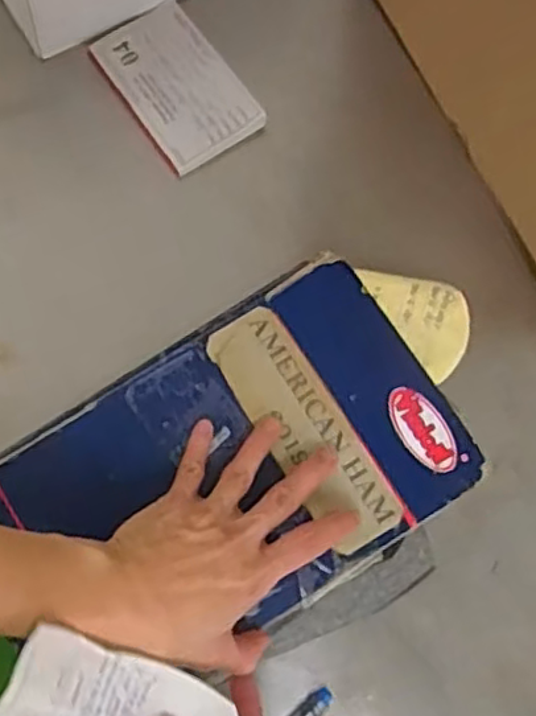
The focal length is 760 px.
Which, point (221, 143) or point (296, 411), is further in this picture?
point (221, 143)

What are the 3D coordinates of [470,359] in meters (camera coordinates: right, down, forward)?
(0.126, 0.002, 0.498)

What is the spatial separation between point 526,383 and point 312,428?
15.2 cm

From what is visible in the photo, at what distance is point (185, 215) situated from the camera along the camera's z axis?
49.8 cm

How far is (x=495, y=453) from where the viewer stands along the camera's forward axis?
1.601 feet

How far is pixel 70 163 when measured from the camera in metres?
0.51

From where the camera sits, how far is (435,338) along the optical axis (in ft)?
1.51

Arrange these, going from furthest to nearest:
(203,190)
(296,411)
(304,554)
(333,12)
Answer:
(333,12), (203,190), (296,411), (304,554)

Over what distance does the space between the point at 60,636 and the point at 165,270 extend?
25.8 cm

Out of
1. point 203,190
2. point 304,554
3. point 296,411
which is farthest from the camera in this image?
point 203,190

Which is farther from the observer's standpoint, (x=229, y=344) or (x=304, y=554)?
(x=229, y=344)

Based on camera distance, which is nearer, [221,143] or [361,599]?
[361,599]

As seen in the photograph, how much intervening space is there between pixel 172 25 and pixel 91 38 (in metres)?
0.06

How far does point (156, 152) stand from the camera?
0.50 metres

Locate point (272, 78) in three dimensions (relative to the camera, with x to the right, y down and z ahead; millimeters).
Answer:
(2, -201, 561)

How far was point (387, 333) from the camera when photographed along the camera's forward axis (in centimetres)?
46.0

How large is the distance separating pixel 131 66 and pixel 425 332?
262mm

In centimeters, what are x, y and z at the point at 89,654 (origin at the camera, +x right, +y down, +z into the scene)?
(-7.8, 13.0, 32.3)

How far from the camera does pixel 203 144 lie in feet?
1.65

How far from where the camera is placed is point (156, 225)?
1.634ft

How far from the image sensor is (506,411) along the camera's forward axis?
0.50m

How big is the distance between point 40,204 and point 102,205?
0.04 m

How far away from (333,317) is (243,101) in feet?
0.54
